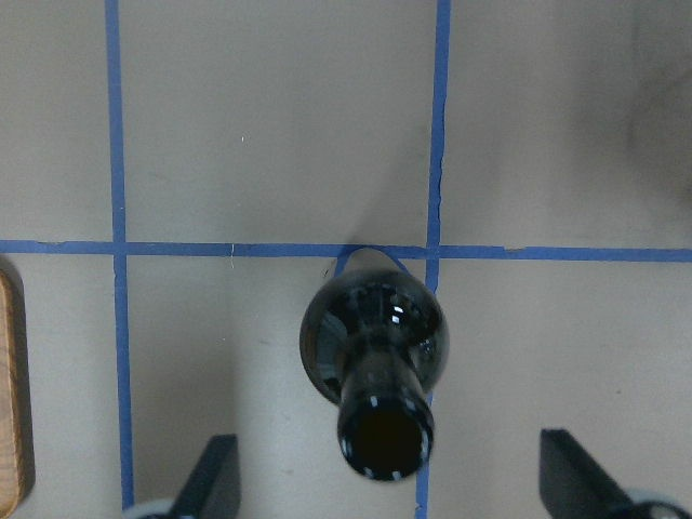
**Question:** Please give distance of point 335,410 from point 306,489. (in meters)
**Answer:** 0.072 metres

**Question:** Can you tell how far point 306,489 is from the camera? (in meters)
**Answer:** 0.407 metres

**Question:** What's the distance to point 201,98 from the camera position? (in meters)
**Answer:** 0.371 metres

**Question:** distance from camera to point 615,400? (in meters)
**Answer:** 0.396 metres

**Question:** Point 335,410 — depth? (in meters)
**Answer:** 0.399 metres

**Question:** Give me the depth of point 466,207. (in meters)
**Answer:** 0.379 metres

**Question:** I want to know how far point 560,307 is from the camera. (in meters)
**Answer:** 0.387 metres

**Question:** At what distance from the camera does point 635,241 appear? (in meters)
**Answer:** 0.381 metres

